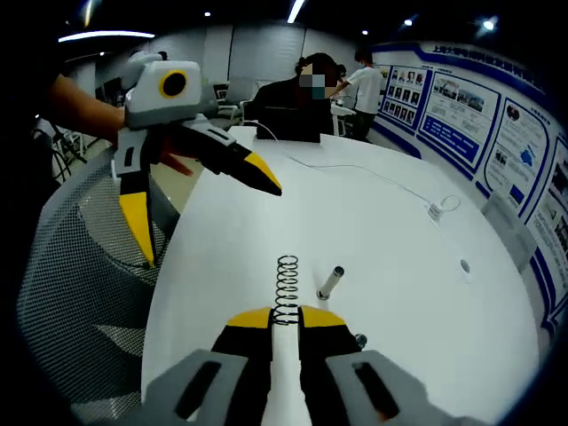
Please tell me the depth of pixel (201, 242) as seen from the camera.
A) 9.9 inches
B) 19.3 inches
A) 9.9 inches
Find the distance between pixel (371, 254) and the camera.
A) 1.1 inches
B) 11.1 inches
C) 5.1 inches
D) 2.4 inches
B) 11.1 inches
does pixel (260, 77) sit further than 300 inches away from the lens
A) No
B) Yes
A) No
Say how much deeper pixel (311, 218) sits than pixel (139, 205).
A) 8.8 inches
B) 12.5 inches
A) 8.8 inches
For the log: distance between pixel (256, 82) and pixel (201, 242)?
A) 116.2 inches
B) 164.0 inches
B) 164.0 inches
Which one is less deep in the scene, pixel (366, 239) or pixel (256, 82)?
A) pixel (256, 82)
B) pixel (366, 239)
B) pixel (366, 239)
